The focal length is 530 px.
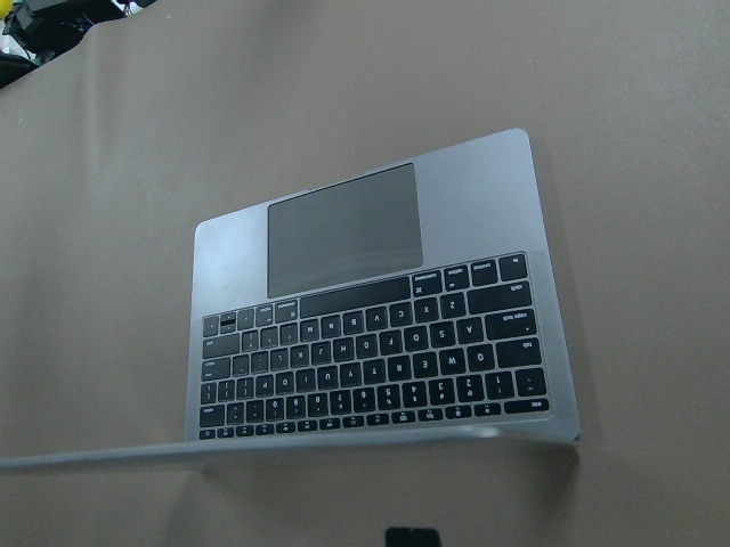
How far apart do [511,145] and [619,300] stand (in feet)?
0.426

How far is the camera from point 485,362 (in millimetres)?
338

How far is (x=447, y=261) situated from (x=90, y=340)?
1.256ft

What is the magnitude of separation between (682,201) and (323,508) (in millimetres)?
312

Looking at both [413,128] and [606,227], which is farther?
[413,128]

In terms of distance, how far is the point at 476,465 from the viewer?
1.096 ft

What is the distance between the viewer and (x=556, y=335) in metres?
0.323

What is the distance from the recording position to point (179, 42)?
59.9 cm

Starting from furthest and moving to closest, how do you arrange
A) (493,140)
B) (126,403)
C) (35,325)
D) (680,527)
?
(35,325) → (126,403) → (493,140) → (680,527)

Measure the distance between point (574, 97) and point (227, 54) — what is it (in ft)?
1.188

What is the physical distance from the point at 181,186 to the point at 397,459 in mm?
346

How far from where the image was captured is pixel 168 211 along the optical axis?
531mm

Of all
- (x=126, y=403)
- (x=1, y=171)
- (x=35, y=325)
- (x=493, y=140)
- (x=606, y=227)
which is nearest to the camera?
(x=606, y=227)

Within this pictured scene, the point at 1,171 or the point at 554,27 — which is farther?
the point at 1,171

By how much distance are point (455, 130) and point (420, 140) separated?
0.029m

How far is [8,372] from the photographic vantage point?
1.910 feet

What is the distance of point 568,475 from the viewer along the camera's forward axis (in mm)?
308

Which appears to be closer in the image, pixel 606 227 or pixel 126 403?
pixel 606 227

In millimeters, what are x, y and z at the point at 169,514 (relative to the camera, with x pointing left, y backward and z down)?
(161, -432, 200)

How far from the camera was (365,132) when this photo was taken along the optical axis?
44.4 centimetres

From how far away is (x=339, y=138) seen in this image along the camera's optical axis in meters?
0.455

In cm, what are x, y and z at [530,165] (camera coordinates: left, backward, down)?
(-11.4, -36.2, -7.3)

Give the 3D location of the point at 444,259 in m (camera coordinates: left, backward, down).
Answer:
(-0.056, -0.370, -0.009)
